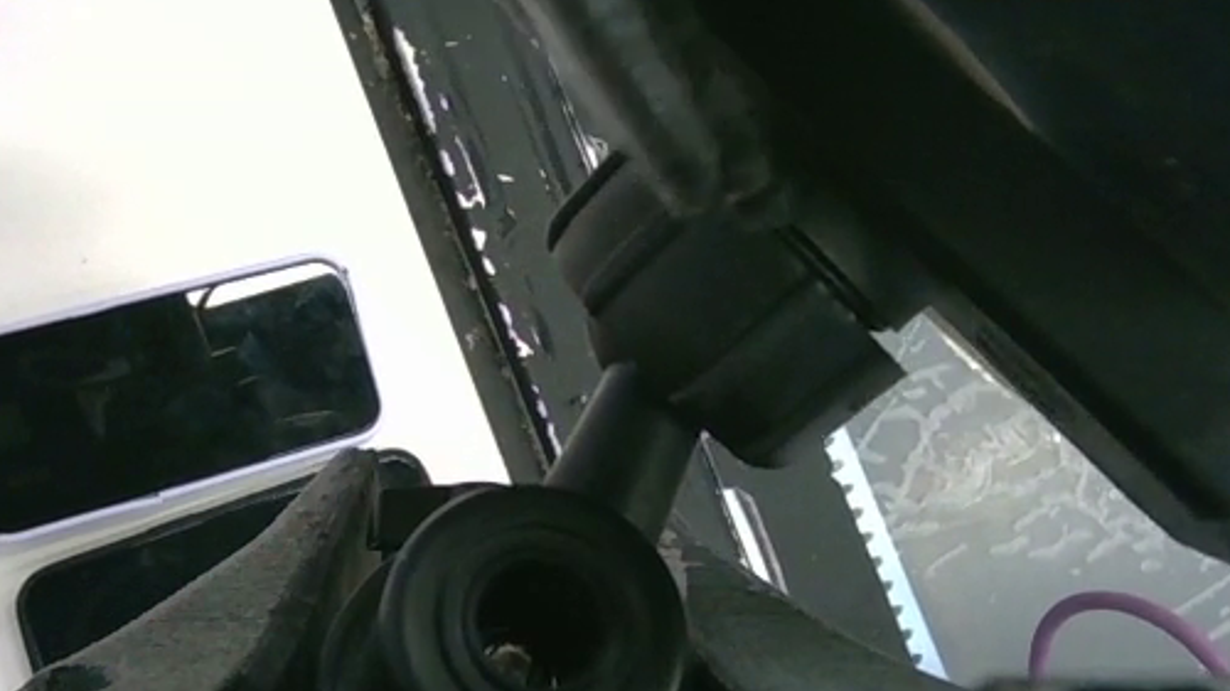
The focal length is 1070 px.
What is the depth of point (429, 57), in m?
0.45
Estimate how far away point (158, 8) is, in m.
0.42
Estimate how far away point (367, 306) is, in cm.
42.0
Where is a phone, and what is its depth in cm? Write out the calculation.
Pixel: (178, 387)
Opposite edges: (135, 298), (183, 491)
Apparent size = √((183 - 135)² + (491 - 298)²) = 199 px
Physical size ≈ 7.3 cm
Depth = focal length × physical size / apparent size = 1070 × 7.3 / 199 = 39.3 cm
